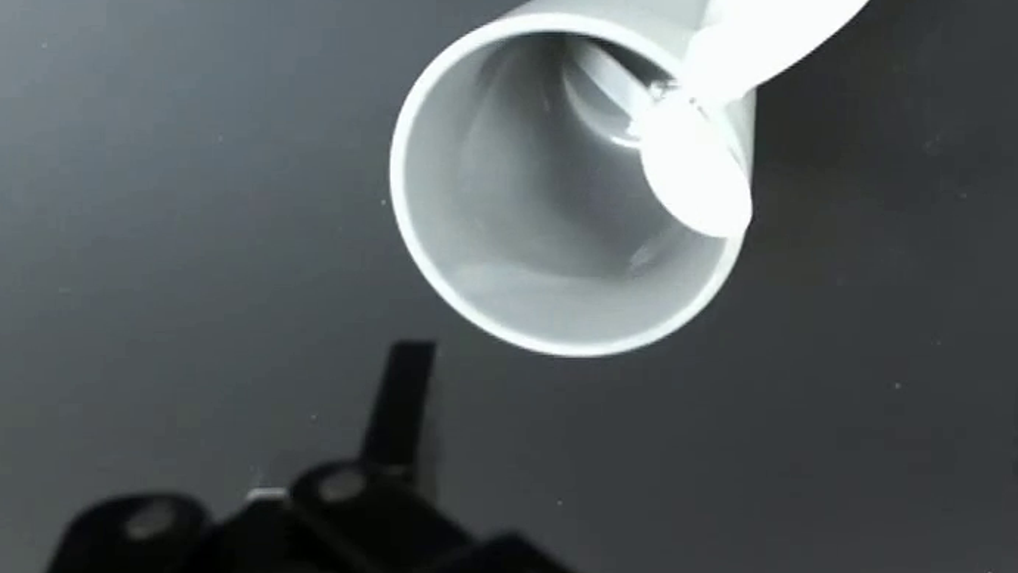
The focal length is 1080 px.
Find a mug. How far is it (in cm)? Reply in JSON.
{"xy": [572, 134], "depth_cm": 36.7}
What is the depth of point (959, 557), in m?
0.412
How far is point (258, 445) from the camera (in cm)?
48.5
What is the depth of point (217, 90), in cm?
41.4
